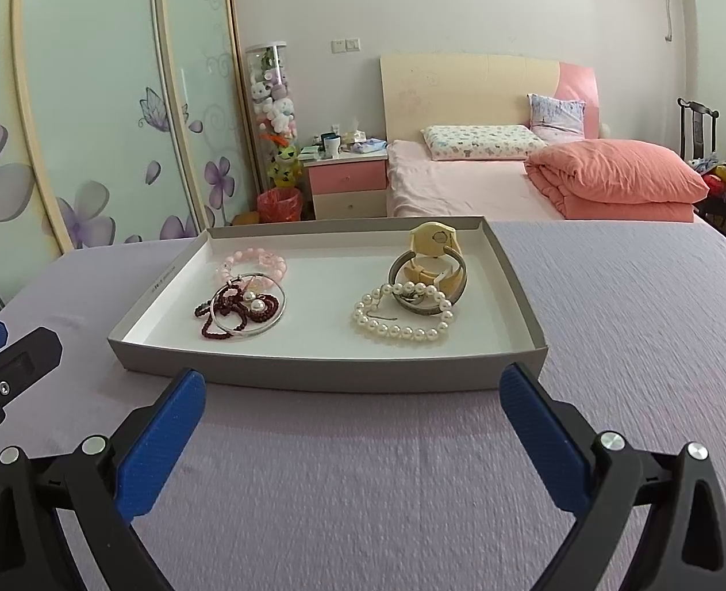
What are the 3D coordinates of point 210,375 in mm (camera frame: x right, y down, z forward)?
(-109, 59, 233)

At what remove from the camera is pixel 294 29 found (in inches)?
66.67

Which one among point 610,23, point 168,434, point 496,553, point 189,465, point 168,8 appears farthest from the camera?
point 610,23

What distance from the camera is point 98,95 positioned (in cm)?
77.4

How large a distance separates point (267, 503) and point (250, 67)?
2229 millimetres

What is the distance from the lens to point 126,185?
100.0cm

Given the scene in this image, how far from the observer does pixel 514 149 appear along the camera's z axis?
1.60 metres

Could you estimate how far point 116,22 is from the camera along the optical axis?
74.2cm

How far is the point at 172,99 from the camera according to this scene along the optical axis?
3.879 ft

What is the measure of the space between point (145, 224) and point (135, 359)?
1139 millimetres

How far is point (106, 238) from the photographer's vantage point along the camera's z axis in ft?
3.01

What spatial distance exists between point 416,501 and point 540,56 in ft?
8.23

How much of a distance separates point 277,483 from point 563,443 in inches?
6.34

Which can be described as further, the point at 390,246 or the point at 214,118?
the point at 214,118

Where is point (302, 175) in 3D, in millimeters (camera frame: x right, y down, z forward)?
(-369, -732, 2063)

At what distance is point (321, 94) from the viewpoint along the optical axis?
1943 millimetres

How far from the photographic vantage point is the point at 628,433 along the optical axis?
169mm

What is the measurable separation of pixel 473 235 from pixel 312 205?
190.3 centimetres

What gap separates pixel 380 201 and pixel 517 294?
180.2 centimetres

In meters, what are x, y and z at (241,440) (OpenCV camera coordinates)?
(-0.076, 0.093, 0.202)

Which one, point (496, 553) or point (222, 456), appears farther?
point (222, 456)

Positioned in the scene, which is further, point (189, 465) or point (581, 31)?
point (581, 31)

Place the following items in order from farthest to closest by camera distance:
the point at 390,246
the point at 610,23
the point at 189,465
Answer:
1. the point at 610,23
2. the point at 390,246
3. the point at 189,465
